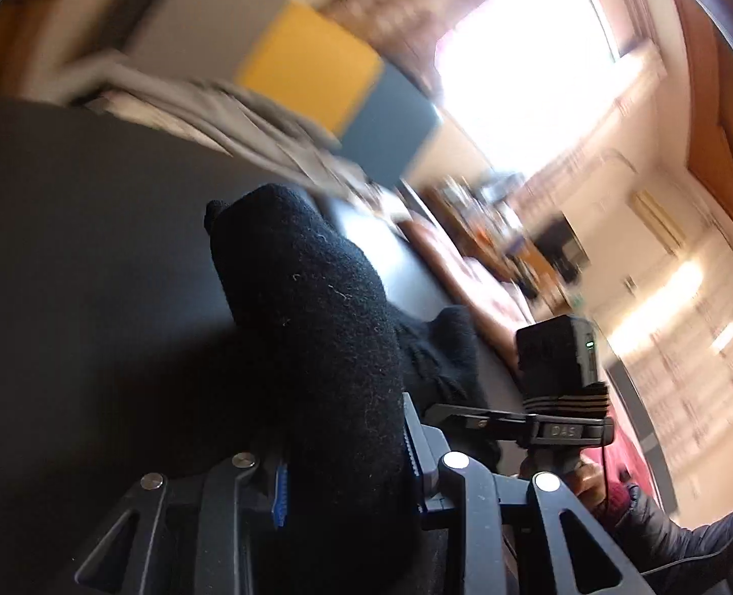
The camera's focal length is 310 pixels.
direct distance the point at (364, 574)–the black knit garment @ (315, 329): 8.4 cm.
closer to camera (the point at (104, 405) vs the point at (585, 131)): The point at (104, 405).
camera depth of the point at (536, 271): 225.0 cm.
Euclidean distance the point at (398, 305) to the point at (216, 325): 29.2 cm.
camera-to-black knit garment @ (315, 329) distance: 9.1 cm.
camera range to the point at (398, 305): 46.9 cm.
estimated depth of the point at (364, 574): 7.2 cm.
